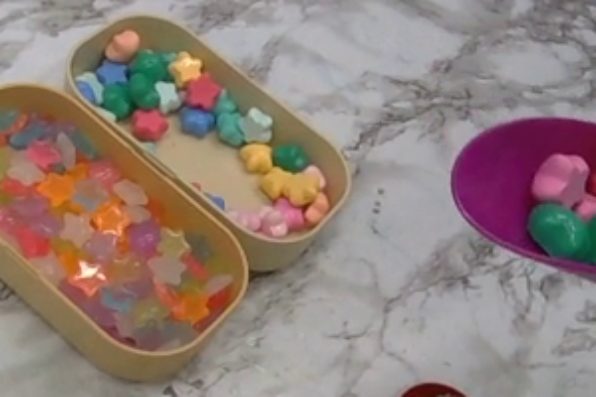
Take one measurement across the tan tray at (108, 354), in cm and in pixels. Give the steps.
True span ≈ 10.8 cm
Edges: (17, 293), (142, 156)
Span in pixels = √((142 - 17)² + (293 - 156)²) = 185 px
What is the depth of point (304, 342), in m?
0.478
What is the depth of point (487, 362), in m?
0.512
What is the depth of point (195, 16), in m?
0.586
